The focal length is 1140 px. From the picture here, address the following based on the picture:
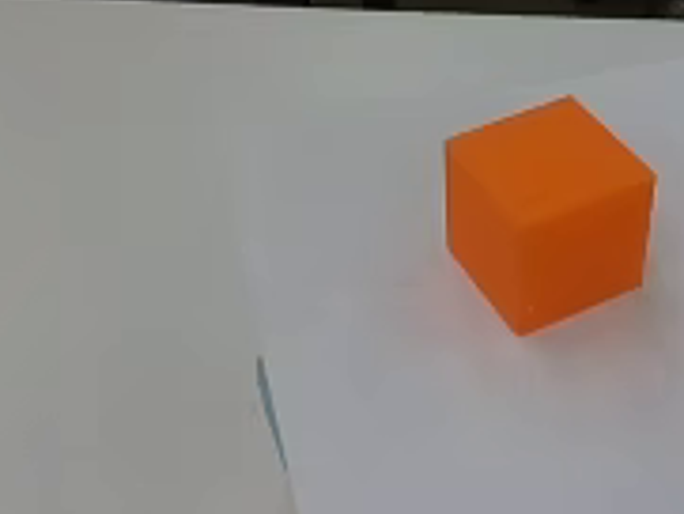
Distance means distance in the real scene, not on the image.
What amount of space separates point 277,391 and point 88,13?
49.6 cm

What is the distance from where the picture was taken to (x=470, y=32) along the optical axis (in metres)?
0.74

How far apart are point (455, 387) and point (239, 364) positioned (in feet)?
0.70

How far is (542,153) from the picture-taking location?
36.3 centimetres

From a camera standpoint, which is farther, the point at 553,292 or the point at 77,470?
the point at 77,470

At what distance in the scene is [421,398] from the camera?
0.36 metres

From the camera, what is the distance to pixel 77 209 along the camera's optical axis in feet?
2.13

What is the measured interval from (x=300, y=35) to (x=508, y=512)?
482 mm

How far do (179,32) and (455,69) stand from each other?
18.9 centimetres

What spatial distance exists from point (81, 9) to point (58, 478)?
385 millimetres

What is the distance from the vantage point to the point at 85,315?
23.24 inches

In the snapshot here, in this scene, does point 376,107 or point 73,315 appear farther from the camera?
point 73,315

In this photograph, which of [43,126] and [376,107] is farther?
[43,126]

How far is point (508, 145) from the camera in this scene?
36.7 cm

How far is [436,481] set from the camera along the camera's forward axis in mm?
337

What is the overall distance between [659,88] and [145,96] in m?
0.36

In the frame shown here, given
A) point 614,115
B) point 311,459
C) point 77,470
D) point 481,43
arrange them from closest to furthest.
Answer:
point 311,459 < point 614,115 < point 77,470 < point 481,43

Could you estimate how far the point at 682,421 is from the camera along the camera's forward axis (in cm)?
34.4

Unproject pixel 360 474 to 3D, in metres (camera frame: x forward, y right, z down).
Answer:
(0.341, 0.006, 0.064)

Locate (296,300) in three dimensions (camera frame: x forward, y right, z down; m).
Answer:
(0.391, -0.015, 0.015)

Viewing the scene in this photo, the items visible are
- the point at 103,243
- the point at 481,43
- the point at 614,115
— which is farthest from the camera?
the point at 481,43

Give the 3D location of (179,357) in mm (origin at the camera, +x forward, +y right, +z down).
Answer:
(564, -78, 48)

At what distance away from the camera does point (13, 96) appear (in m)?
0.73
